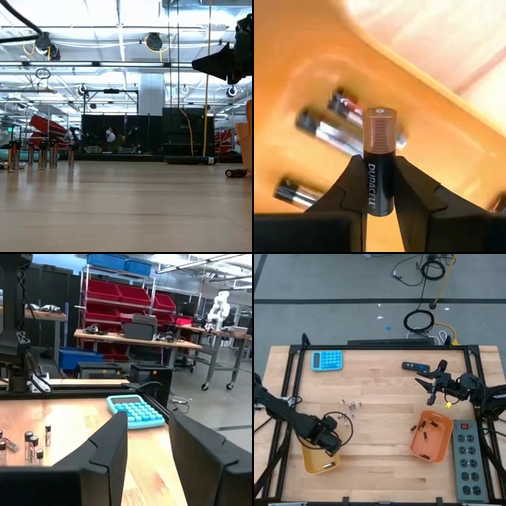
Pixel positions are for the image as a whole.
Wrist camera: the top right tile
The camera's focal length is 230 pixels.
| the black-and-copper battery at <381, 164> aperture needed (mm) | 12 |
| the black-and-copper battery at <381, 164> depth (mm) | 91 |
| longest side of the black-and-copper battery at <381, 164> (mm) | 45 |
